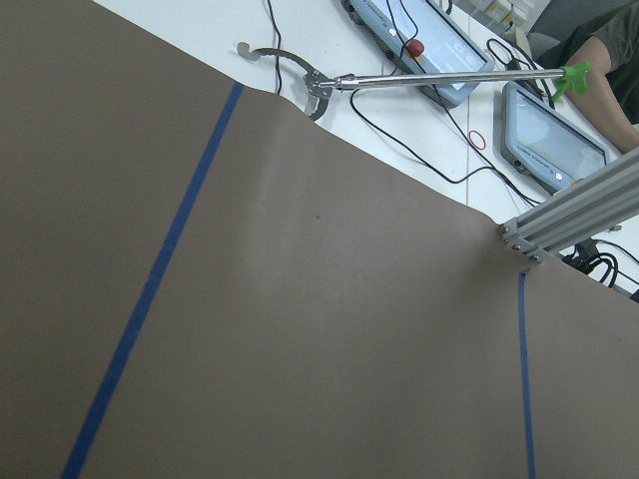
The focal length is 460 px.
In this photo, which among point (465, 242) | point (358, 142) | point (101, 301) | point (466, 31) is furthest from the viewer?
point (466, 31)

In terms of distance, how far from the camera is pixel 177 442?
319 mm

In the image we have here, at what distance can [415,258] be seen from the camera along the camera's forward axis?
500 millimetres

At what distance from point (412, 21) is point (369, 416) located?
746mm

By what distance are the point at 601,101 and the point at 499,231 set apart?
78.9 cm

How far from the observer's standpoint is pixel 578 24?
1.533m

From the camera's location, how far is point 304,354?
0.391m

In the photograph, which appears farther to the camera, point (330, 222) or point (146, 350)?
point (330, 222)

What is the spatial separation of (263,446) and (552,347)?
37.3cm

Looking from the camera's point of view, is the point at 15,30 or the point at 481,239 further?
the point at 481,239

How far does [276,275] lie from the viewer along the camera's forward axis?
0.410 meters

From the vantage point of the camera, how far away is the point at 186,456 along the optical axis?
1.042 feet

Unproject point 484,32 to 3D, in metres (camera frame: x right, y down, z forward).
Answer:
(0.379, -0.484, 1.067)

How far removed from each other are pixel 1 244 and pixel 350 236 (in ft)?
0.963

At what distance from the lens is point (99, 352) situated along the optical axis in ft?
1.048

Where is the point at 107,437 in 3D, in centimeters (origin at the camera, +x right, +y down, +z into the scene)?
(-13.8, 12.7, 30.1)

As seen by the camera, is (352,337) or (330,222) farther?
(330,222)

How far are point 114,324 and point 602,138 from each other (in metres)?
1.242

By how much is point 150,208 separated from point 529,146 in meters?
0.758

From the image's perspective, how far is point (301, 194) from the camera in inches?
18.23

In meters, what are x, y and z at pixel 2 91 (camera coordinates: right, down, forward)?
(-0.250, -0.119, 0.364)

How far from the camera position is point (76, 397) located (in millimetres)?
302

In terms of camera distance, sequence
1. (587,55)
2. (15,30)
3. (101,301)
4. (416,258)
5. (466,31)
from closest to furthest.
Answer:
(101,301)
(15,30)
(416,258)
(466,31)
(587,55)
